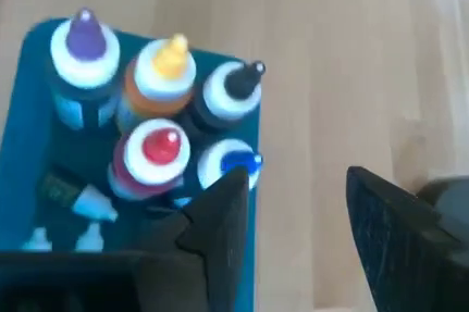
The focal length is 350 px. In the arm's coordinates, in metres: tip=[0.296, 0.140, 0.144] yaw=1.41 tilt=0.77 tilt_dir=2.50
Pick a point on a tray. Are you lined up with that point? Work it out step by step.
Tray: at (20, 209)
Spot straight below the gripper: (183, 217)
Gap right in the image: about -0.095 m
Gap up in the image: about 0.001 m
Image right, in the arm's axes = (cos(yaw), sin(yaw)) = (cos(1.41), sin(1.41)) = (0.160, 0.987)
Image up, in the arm's axes = (-sin(yaw), cos(yaw)) = (-0.987, 0.160)
Move = gap right * image right + gap up * image up = -0.095 * (0.160, 0.987) + 0.001 * (-0.987, 0.160) = (-0.016, -0.094) m
New position = tip + move = (0.296, 0.140) + (-0.016, -0.094) = (0.280, 0.046) m
Length of the move = sqrt((-0.016)^2 + (-0.094)^2) = 0.095 m
Lined up (within 0.02 m)? 0.095 >= 0.02, so no
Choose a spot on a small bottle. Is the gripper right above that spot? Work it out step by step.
Small bottle: at (83, 76)
Spot straight below the gripper: (183, 217)
Gap right in the image: about -0.069 m
Gap up in the image: about 0.055 m
Image right, in the arm's axes = (cos(yaw), sin(yaw)) = (cos(1.41), sin(1.41)) = (0.160, 0.987)
Image up, in the arm's axes = (-sin(yaw), cos(yaw)) = (-0.987, 0.160)
Move = gap right * image right + gap up * image up = -0.069 * (0.160, 0.987) + 0.055 * (-0.987, 0.160) = (-0.065, -0.059) m
New position = tip + move = (0.296, 0.140) + (-0.065, -0.059) = (0.231, 0.081) m
Length of the move = sqrt((-0.065)^2 + (-0.059)^2) = 0.088 m
Lined up (within 0.02 m)? 0.088 >= 0.02, so no
